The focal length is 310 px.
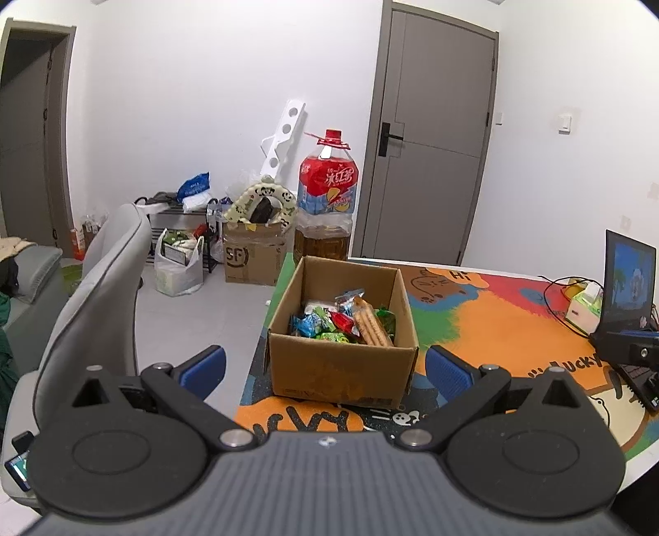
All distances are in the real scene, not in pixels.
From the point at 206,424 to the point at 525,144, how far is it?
193.9cm

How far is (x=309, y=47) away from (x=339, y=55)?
19.9 centimetres

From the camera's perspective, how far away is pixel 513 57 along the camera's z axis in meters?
1.337

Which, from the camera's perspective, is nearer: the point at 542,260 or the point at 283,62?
the point at 542,260

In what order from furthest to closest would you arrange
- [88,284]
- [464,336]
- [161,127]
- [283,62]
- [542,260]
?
[161,127], [283,62], [542,260], [464,336], [88,284]

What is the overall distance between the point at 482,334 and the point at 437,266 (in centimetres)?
28.2

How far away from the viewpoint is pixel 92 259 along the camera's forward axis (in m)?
0.506

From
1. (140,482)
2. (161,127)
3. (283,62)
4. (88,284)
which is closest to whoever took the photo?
(140,482)

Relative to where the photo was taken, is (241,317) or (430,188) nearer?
(241,317)

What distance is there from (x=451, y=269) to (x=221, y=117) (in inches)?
70.35

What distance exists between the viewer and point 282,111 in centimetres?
177.4

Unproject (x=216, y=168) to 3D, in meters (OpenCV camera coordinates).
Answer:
(-0.758, -0.734, 1.937)

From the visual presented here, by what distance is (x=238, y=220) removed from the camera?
1747mm

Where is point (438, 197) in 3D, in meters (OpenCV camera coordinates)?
(0.797, -0.552, 2.028)

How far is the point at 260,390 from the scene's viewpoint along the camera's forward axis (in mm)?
348

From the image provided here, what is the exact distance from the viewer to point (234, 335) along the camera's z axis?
1550 mm

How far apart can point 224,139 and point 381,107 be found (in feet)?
3.487

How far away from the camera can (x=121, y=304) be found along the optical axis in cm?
32.4

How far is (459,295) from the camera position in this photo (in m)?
0.622

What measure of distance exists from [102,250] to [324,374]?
501 millimetres

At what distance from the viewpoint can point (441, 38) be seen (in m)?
1.506

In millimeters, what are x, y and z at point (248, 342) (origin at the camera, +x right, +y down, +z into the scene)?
(-400, 346, 1514)
